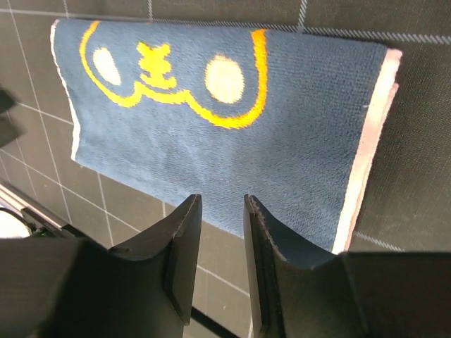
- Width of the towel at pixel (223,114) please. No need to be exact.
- My estimate is 12 cm.
